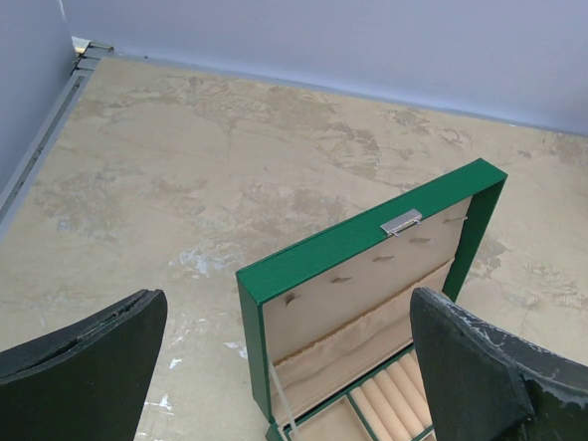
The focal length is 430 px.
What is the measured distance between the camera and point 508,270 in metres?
0.55

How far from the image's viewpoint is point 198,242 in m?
0.52

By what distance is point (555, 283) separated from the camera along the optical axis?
0.55m

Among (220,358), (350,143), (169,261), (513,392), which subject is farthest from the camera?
(350,143)

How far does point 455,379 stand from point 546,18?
0.69 m

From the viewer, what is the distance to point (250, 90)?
2.261 ft

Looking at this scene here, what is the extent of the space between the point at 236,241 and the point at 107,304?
15.7 centimetres

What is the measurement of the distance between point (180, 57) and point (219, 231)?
1.181 feet

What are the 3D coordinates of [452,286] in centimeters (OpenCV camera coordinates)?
(16.4, 6.8, 43.5)

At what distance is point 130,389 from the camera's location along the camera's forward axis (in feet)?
0.39

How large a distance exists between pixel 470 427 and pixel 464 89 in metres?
0.72

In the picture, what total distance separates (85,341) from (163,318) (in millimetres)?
53

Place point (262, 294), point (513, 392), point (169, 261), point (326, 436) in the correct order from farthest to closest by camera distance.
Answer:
1. point (169, 261)
2. point (326, 436)
3. point (262, 294)
4. point (513, 392)

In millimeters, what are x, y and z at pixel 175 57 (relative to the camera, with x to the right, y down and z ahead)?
(-198, -273, 723)

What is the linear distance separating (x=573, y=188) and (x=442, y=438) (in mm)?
690

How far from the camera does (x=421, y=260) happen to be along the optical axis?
374 millimetres

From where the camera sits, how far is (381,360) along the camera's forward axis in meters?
0.40

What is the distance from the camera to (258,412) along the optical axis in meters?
0.41

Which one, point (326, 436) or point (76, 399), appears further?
point (326, 436)

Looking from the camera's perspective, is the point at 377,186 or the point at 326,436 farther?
the point at 377,186

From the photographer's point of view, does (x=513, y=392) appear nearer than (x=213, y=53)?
Yes

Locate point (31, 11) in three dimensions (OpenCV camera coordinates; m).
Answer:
(-0.355, -0.282, 0.588)

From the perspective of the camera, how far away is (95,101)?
2.062 feet
